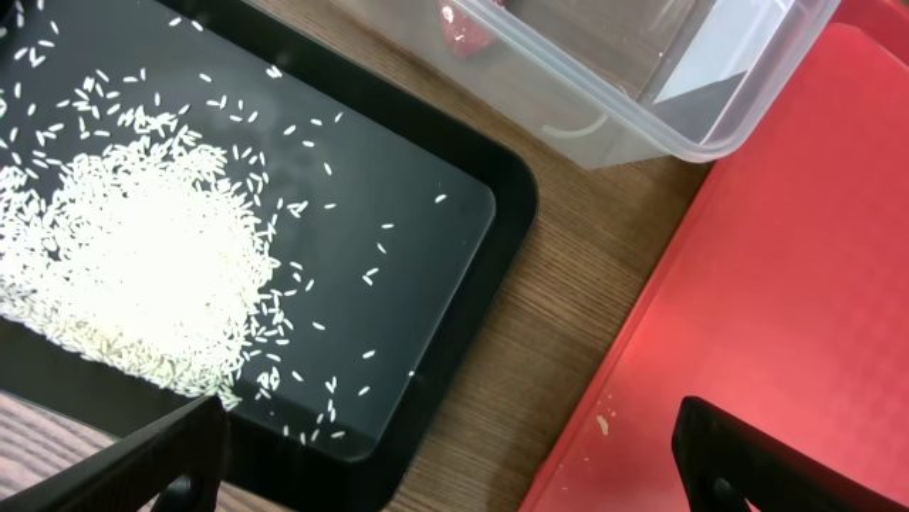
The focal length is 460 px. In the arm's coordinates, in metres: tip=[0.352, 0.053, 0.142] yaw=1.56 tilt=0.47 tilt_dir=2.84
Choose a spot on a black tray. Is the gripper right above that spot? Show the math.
Black tray: pixel (343, 475)
Going straight down, the gripper lands at: (412, 319)
Gap right in the image: about -0.035 m
Gap up in the image: about -0.077 m
Image right, in the arm's axes = (cos(yaw), sin(yaw)) = (cos(1.56), sin(1.56)) = (0.011, 1.000)
Image up, in the arm's axes = (-sin(yaw), cos(yaw)) = (-1.000, 0.011)
Move = gap right * image right + gap up * image up = -0.035 * (0.011, 1.000) + (-0.077) * (-1.000, 0.011) = (0.077, -0.036) m
Target = tip + move = (0.352, 0.053) + (0.077, -0.036) = (0.429, 0.017) m
Distance to move = sqrt(0.077^2 + (-0.036)^2) = 0.085 m
Lined up (within 0.02 m)? 0.085 >= 0.02, so no
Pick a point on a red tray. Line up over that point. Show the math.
Red tray: pixel (764, 332)
Going straight down, the gripper lands at: (412, 319)
Gap right in the image: about 0.212 m
Gap up in the image: about -0.011 m
Image right, in the arm's axes = (cos(yaw), sin(yaw)) = (cos(1.56), sin(1.56)) = (0.011, 1.000)
Image up, in the arm's axes = (-sin(yaw), cos(yaw)) = (-1.000, 0.011)
Move = gap right * image right + gap up * image up = 0.212 * (0.011, 1.000) + (-0.011) * (-1.000, 0.011) = (0.013, 0.212) m
Target = tip + move = (0.352, 0.053) + (0.013, 0.212) = (0.365, 0.265) m
Distance to move = sqrt(0.013^2 + 0.212^2) = 0.212 m
Lined up already (within 0.02 m)? 0.212 >= 0.02, so no
